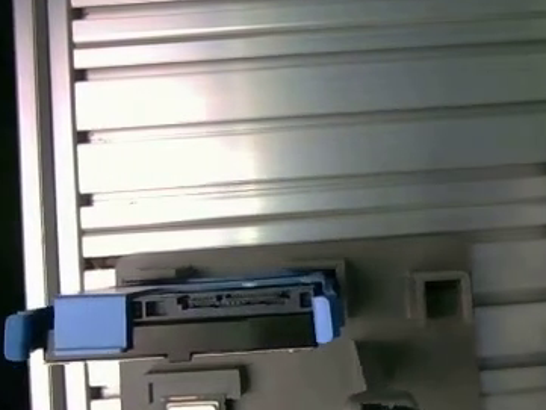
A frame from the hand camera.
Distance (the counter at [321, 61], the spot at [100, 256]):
184 mm
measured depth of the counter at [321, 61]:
379 mm
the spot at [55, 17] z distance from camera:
398 mm
